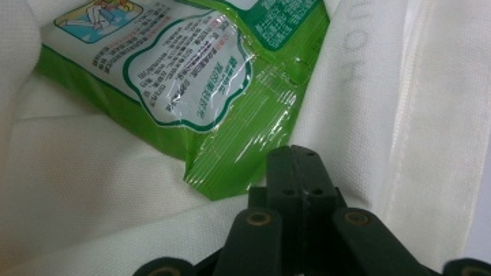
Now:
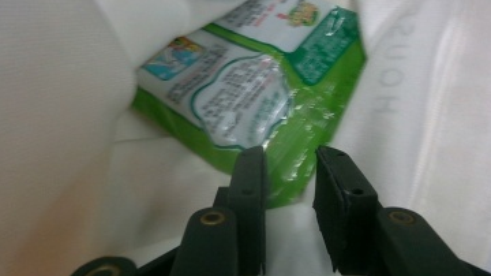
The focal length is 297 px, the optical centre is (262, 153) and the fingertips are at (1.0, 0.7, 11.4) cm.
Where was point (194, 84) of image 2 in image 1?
[128, 48]
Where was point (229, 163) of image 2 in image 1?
[176, 143]
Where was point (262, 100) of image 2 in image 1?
[214, 66]
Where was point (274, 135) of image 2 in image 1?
[231, 109]
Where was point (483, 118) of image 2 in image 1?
[460, 74]
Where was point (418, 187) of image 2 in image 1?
[393, 161]
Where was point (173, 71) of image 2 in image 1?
[101, 33]
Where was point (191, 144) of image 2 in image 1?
[126, 121]
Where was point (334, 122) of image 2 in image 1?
[300, 95]
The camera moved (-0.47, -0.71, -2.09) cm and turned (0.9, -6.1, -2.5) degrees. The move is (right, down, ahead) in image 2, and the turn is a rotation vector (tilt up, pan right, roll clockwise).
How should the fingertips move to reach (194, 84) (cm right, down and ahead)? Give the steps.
In image 1: (128, 48)
Lens distortion: small
Corrected for the turn = (128, 48) rotated by (-0.9, 6.1, 2.5) degrees = (169, 52)
Shift in y = 52 - 84 = -32 px
Pixels from centre = 52 - 153 = -101 px
Depth = (focal length * move down - pixels from centre * move ahead) / shift = (297 * (-0.71) - (-101) * (-2.09)) / (-32) = (-210.87 - 211.09) / (-32) = -421.96 / (-32) = 13.2 cm
Right of the camera = (x - centre x) * depth / focal length = (194 - 262) * 13.2 / 297 = -3.0 cm
Down from the camera = (y - centre y) * depth / focal length = (84 - 153) * 13.2 / 297 = -3.1 cm
Offset = (right, down, depth) - fingertips = (-3.0, -3.1, 13.2) - (1.0, 0.7, 11.4) = (-4.0, -3.8, 1.8) cm
Would closing now pinch that exact spot? no
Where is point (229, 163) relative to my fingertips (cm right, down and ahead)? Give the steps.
In image 1: (176, 143)
Lens distortion: small
Corrected for the turn = (176, 143) rotated by (-0.9, 6.1, 2.5) degrees = (210, 145)
Shift in x = 210 - 229 = -19 px
Pixels from centre = 210 - 262 = -52 px
Depth = (focal length * move right - pixels from centre * move ahead) / shift = (297 * (-0.47) - (-52) * (-2.09)) / (-19) = (-139.59 - 108.68) / (-19) = -248.27 / (-19) = 13.1 cm
Right of the camera = (x - centre x) * depth / focal length = (229 - 262) * 13.1 / 297 = -1.5 cm
Down from the camera = (y - centre y) * depth / focal length = (163 - 153) * 13.1 / 297 = 0.4 cm
Offset = (right, down, depth) - fingertips = (-1.5, 0.4, 13.1) - (1.0, 0.7, 11.4) = (-2.5, -0.3, 1.7) cm
Would closing now pinch that exact spot? no
